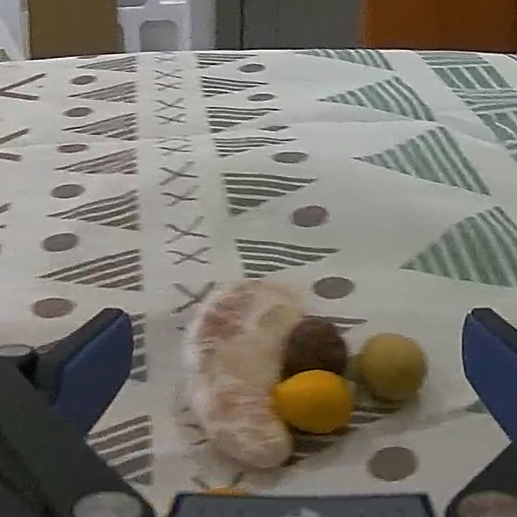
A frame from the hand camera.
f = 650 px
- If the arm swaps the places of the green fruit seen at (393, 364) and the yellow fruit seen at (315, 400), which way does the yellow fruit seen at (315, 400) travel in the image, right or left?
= right
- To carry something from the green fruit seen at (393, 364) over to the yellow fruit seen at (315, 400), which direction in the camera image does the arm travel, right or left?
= left
